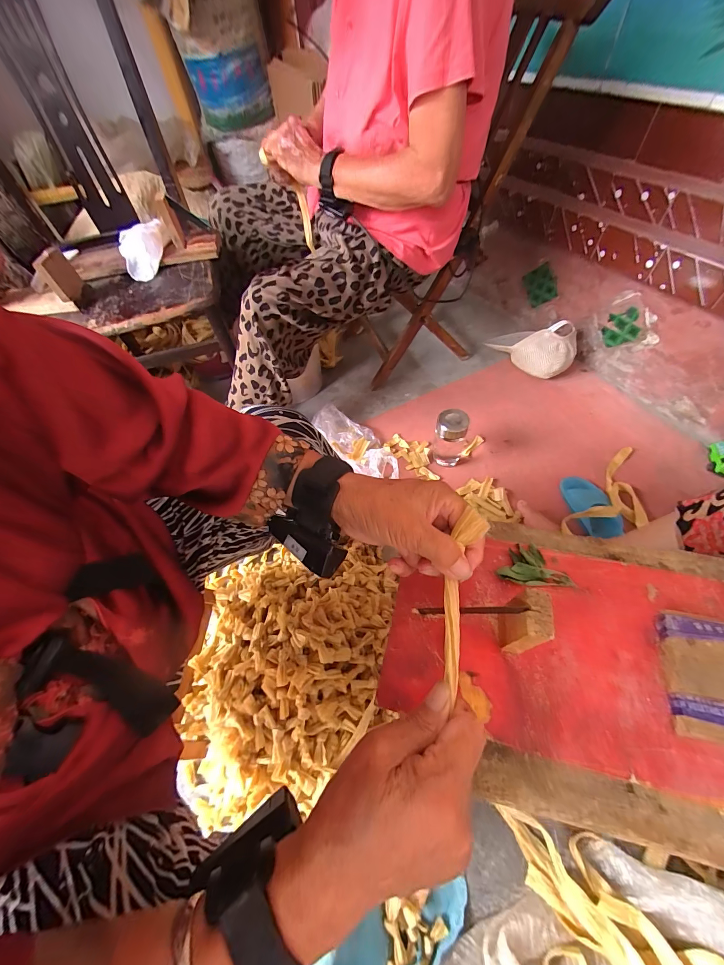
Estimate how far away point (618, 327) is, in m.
0.955
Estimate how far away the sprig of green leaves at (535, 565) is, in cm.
32.3
